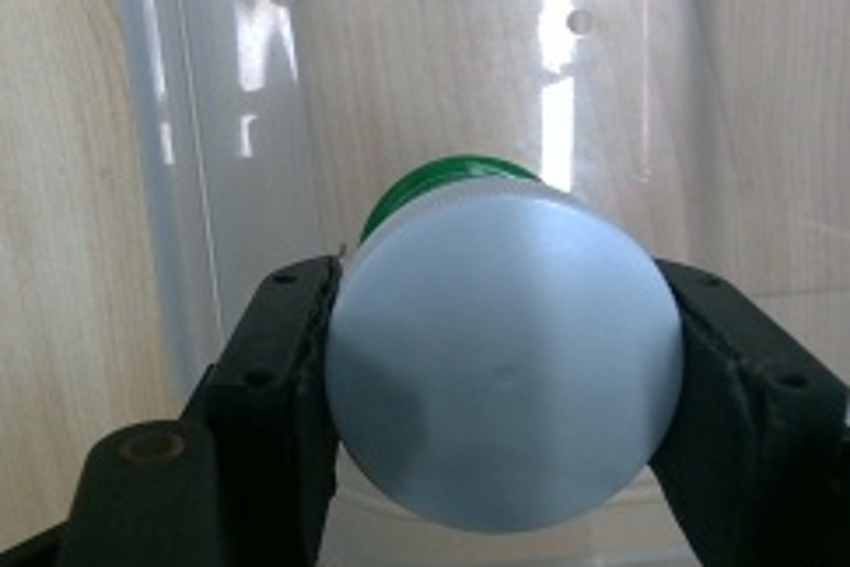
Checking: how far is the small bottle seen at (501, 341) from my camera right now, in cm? Depth: 8.5 cm.
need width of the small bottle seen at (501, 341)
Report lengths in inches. About 1.6 in.
